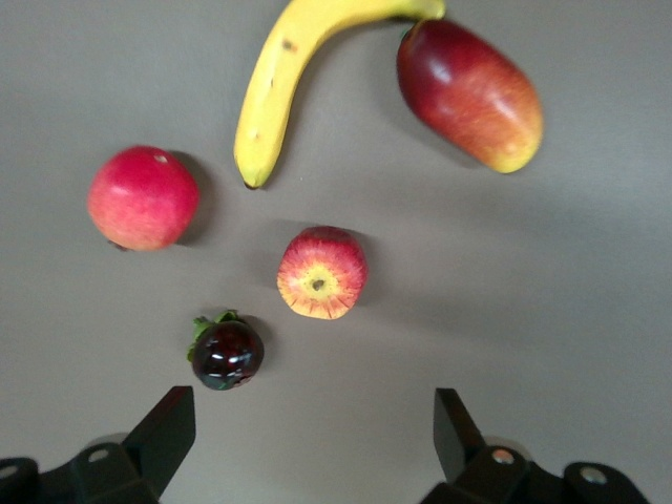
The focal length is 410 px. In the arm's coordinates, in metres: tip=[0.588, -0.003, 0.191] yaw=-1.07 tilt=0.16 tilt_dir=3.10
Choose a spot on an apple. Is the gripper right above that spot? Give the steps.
Apple: pixel (322, 272)
Where the gripper would land: (340, 300)
Offset right in the picture: about -0.011 m
Offset up in the picture: about 0.021 m
Picture right, in the arm's axes = (cos(yaw), sin(yaw)) = (cos(-1.07), sin(-1.07)) = (0.480, -0.877)
Picture up, in the arm's axes = (-sin(yaw), cos(yaw)) = (0.877, 0.480)
Move = offset right * picture right + offset up * picture up = -0.011 * (0.480, -0.877) + 0.021 * (0.877, 0.480) = (0.013, 0.020) m
New position = tip + move = (0.588, -0.003) + (0.013, 0.020) = (0.601, 0.017) m
Distance to move = sqrt(0.013^2 + 0.020^2) = 0.024 m
Lined up (within 0.02 m)? 0.024 >= 0.02, so no
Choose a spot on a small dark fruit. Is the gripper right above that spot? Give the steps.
Small dark fruit: pixel (225, 356)
Where the gripper would land: (340, 300)
Offset right in the picture: about -0.097 m
Offset up in the picture: about -0.054 m
Picture right, in the arm's axes = (cos(yaw), sin(yaw)) = (cos(-1.07), sin(-1.07)) = (0.480, -0.877)
Picture up, in the arm's axes = (-sin(yaw), cos(yaw)) = (0.877, 0.480)
Move = offset right * picture right + offset up * picture up = -0.097 * (0.480, -0.877) + (-0.054) * (0.877, 0.480) = (-0.094, 0.059) m
New position = tip + move = (0.588, -0.003) + (-0.094, 0.059) = (0.494, 0.056) m
Distance to move = sqrt((-0.094)^2 + 0.059^2) = 0.111 m
Lined up (within 0.02 m)? 0.111 >= 0.02, so no
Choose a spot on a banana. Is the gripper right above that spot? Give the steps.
Banana: pixel (307, 21)
Where the gripper would land: (340, 300)
Offset right in the picture: about -0.018 m
Offset up in the picture: about 0.191 m
Picture right, in the arm's axes = (cos(yaw), sin(yaw)) = (cos(-1.07), sin(-1.07)) = (0.480, -0.877)
Picture up, in the arm's axes = (-sin(yaw), cos(yaw)) = (0.877, 0.480)
Move = offset right * picture right + offset up * picture up = -0.018 * (0.480, -0.877) + 0.191 * (0.877, 0.480) = (0.159, 0.107) m
New position = tip + move = (0.588, -0.003) + (0.159, 0.107) = (0.747, 0.104) m
Distance to move = sqrt(0.159^2 + 0.107^2) = 0.192 m
Lined up (within 0.02 m)? 0.192 >= 0.02, so no
